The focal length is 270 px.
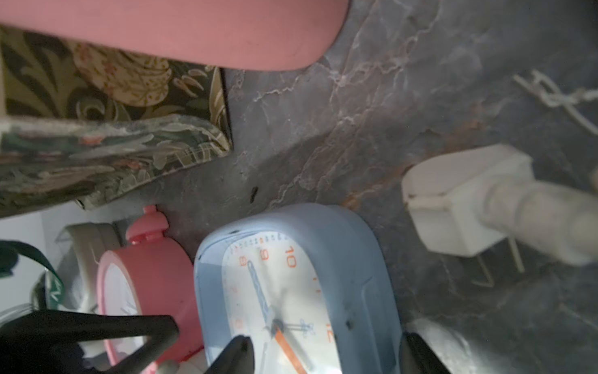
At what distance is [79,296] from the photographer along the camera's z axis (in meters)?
0.31

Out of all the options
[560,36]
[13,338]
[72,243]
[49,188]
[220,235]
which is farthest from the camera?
[72,243]

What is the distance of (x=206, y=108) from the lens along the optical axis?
17.3 cm

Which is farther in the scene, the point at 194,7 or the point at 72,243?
the point at 72,243

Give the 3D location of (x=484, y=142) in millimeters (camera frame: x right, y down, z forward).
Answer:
(61, -14, 84)

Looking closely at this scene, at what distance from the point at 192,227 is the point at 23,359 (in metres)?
0.10

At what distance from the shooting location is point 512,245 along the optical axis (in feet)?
0.26

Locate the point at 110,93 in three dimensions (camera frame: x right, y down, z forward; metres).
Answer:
(-0.089, -0.042, 0.141)

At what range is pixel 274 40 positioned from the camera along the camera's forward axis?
9.7cm

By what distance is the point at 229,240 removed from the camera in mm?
126

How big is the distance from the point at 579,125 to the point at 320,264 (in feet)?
0.27

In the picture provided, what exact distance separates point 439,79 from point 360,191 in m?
0.05

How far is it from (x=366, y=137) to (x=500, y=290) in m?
0.07

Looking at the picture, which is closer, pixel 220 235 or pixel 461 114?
pixel 461 114

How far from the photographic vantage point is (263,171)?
0.516 ft

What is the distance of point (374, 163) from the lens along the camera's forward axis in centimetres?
11.1

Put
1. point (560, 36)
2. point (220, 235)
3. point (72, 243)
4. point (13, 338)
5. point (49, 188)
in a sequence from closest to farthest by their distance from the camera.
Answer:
point (560, 36) → point (220, 235) → point (13, 338) → point (49, 188) → point (72, 243)

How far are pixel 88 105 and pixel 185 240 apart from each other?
11.8cm

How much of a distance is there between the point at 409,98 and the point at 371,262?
6.0 cm

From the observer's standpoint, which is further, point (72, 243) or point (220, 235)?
point (72, 243)

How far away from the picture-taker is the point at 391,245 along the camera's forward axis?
4.26 inches

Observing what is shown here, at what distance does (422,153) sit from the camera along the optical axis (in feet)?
0.32

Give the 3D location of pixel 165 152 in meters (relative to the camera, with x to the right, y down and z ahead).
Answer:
(-0.094, -0.023, 0.205)
